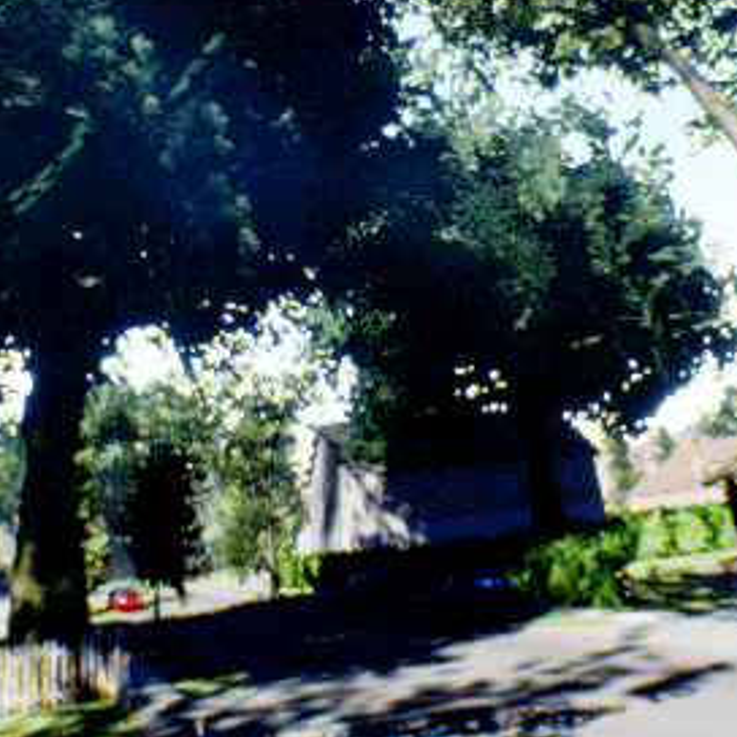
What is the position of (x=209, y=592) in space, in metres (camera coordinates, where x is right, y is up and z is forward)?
(-13.51, -17.68, 78.92)

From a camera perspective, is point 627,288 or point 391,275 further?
point 627,288

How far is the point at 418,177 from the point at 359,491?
3068 cm

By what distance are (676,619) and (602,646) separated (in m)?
4.25

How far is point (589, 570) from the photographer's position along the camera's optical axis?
1294 inches

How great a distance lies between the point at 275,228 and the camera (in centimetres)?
2278

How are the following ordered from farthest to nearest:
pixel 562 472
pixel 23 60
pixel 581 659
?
pixel 562 472, pixel 581 659, pixel 23 60

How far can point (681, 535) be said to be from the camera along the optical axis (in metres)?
53.3

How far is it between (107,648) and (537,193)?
29448 millimetres

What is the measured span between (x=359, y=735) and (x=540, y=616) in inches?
601

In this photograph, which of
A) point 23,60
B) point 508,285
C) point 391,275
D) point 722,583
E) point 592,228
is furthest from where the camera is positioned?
point 592,228

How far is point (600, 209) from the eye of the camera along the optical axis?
47300mm

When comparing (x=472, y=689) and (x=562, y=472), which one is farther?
(x=562, y=472)

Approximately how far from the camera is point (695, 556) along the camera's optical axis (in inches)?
2004

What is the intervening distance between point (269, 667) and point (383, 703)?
8609mm

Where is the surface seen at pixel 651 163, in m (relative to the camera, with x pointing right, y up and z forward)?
(18.13, 13.42, 54.44)

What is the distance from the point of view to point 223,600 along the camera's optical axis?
64.7 meters

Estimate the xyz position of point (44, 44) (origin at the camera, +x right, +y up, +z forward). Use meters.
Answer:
(-6.82, 6.83, 17.00)

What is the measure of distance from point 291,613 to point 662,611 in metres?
21.4

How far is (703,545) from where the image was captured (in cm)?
5349

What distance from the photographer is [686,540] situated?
53.4 m

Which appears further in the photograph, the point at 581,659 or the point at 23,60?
the point at 581,659

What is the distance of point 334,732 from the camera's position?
18.0 metres
